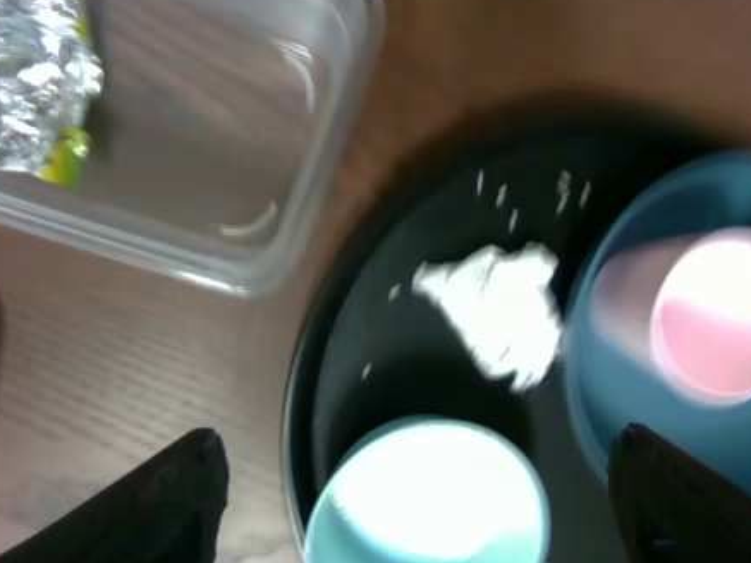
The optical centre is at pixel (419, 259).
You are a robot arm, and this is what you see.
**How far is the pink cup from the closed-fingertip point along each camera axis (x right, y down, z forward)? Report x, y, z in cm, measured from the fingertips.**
(13.4, -1.5, 17.1)

